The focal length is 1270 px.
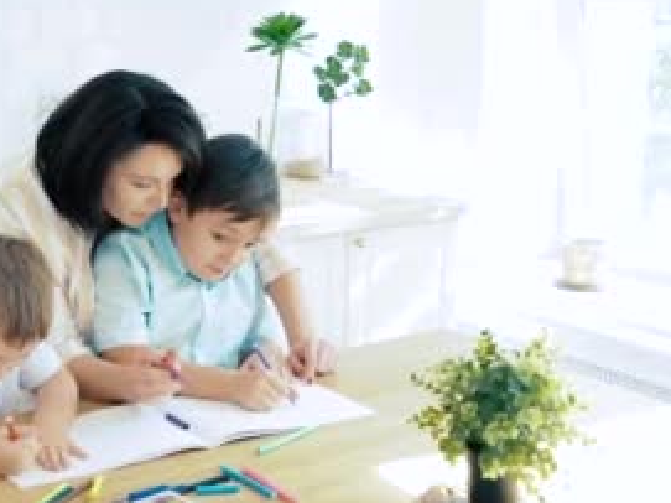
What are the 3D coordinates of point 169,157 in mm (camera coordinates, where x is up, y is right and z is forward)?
(157, -277, 2111)

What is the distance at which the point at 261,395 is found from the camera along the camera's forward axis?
6.61 feet

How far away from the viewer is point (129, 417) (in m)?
1.95

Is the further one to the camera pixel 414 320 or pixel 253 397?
pixel 414 320

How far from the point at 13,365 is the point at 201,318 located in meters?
0.47

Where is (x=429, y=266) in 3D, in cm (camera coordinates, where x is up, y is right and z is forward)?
(-5, 28, 397)

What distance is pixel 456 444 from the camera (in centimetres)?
161

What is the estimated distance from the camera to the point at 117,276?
216 centimetres

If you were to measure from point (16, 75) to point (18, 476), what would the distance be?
214 cm

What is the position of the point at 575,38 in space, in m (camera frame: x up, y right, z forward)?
(0.71, 0.80, 4.38)

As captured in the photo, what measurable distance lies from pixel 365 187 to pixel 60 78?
1.04 m

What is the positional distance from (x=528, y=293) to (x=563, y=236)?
0.43 m

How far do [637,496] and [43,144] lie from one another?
112cm

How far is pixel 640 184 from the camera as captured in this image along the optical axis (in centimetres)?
430

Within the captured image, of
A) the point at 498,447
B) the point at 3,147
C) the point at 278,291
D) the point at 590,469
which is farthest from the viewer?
the point at 3,147

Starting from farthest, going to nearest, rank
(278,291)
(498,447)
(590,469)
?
(278,291) > (590,469) > (498,447)

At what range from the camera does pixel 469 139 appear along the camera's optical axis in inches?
172

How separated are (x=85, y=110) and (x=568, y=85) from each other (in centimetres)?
261

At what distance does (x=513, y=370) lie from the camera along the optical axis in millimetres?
1590

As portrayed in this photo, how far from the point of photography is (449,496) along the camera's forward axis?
5.54ft

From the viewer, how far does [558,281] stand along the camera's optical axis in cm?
425

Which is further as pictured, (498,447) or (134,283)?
(134,283)
